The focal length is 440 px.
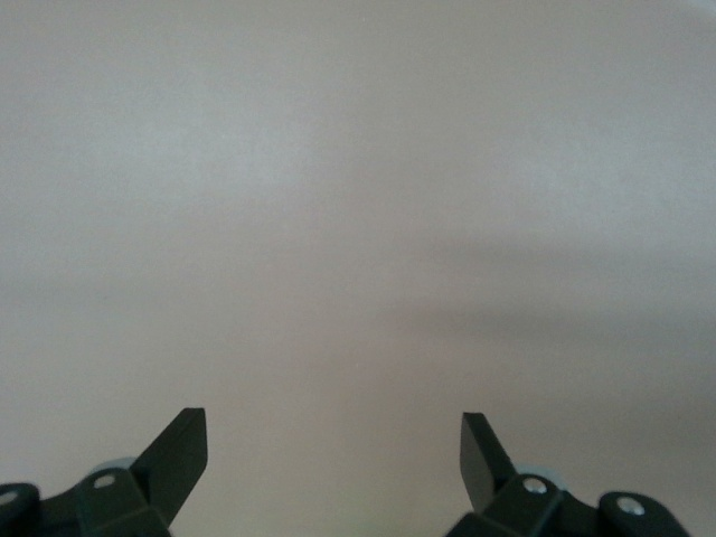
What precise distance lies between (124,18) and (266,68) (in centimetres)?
18.1

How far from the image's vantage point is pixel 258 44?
1.726ft

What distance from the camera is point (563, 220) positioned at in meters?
0.56

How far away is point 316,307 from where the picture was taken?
57.9 centimetres

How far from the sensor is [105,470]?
10.7 cm

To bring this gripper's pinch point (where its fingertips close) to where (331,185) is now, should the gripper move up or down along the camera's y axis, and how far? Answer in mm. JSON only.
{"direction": "up", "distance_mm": 175}

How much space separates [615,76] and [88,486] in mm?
641

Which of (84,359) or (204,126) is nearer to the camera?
(204,126)

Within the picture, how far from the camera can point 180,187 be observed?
0.56 meters

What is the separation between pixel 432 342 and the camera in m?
0.58

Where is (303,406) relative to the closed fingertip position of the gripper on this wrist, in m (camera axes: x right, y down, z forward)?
(-0.070, 0.123, 0.438)

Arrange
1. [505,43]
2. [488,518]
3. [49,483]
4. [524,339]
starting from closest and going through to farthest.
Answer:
[488,518]
[505,43]
[524,339]
[49,483]

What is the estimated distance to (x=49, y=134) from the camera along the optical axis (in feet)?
1.79

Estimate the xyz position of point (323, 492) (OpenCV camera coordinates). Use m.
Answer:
(-0.054, 0.317, 0.623)

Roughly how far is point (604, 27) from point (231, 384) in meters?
0.66

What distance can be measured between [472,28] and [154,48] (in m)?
0.39

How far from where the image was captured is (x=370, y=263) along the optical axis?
569 mm

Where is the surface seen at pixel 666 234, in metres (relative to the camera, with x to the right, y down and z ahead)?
(0.396, -0.051, 0.559)

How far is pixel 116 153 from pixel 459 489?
0.65m

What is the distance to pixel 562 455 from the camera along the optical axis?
609 millimetres

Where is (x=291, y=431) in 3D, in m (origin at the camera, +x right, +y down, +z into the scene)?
(-0.098, 0.222, 0.608)

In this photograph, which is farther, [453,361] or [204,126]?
[453,361]

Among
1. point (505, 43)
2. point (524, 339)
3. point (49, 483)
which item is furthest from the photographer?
point (49, 483)

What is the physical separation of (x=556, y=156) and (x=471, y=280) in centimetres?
18.9

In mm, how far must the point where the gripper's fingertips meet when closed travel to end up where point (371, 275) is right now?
412

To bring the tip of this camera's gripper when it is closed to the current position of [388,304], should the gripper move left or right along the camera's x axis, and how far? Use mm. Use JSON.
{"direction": "right", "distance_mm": 47}

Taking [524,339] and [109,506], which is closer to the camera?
[109,506]
